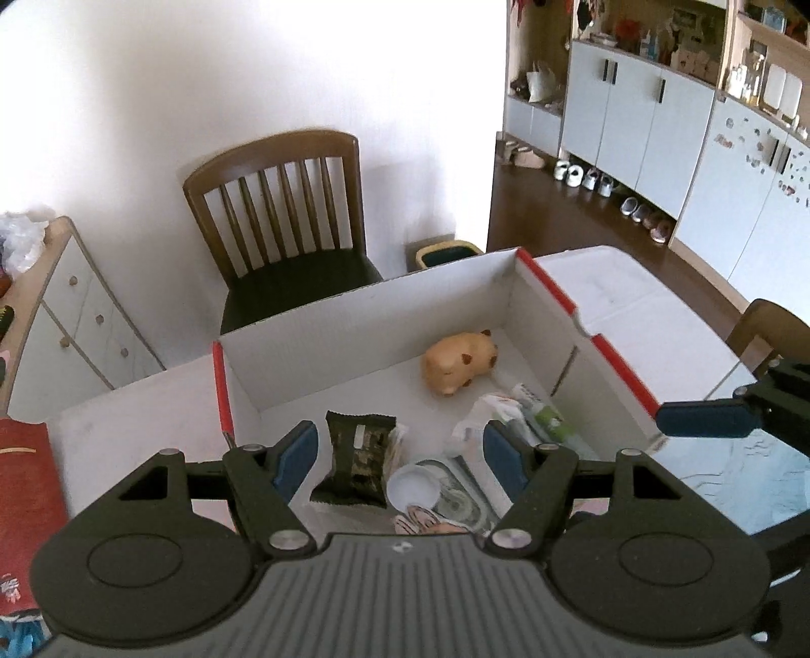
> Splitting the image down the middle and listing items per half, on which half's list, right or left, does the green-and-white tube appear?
right
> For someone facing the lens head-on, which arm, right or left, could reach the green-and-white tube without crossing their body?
left
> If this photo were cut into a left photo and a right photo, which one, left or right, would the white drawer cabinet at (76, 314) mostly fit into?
left
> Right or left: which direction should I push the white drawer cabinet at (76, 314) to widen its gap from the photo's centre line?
left
